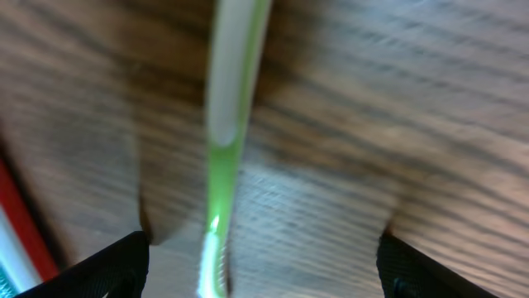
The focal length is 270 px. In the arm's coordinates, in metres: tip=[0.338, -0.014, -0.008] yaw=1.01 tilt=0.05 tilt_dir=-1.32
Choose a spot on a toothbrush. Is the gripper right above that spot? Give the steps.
Toothbrush: at (240, 27)
Spot straight below the gripper: (262, 241)
Error right in the picture ≈ -0.005 m
Error up in the picture ≈ 0.070 m
Picture right, in the arm's axes = (cos(yaw), sin(yaw)) = (cos(1.01), sin(1.01)) = (0.532, 0.847)
Picture up, in the arm's axes = (-sin(yaw), cos(yaw)) = (-0.847, 0.532)
Move = error right × picture right + error up × picture up = -0.005 × (0.532, 0.847) + 0.070 × (-0.847, 0.532) = (-0.062, 0.033) m
Target = tip + move = (0.338, -0.014) + (-0.062, 0.033) = (0.276, 0.019) m
Distance to move = √((-0.062)² + 0.033²) = 0.070 m
Lined up (within 0.02 m)? 0.070 ≥ 0.02, so no
